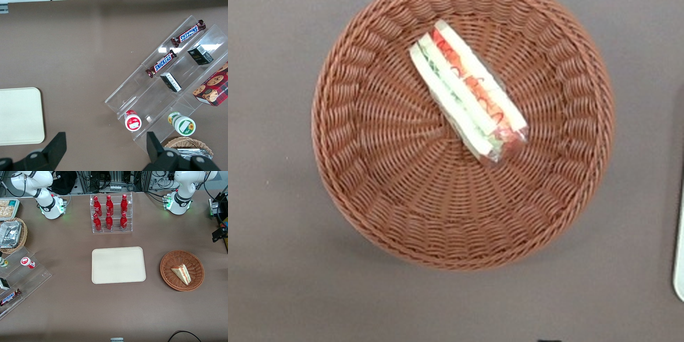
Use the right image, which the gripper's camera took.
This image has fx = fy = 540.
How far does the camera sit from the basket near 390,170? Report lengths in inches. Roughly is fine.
The z-distance from the camera to the basket near 390,170 is 23 in.

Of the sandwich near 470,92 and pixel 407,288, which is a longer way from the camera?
Comparing the sandwich near 470,92 with pixel 407,288, the object at greater depth is pixel 407,288.

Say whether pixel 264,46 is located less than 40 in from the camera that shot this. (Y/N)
Y

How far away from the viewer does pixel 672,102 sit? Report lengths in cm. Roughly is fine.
The estimated depth of pixel 672,102 from the camera is 59 cm.

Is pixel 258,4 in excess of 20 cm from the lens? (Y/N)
Y

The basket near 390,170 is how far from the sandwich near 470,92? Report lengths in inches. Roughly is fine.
As the crow flies, the sandwich near 470,92 to the basket near 390,170 is 6 in.

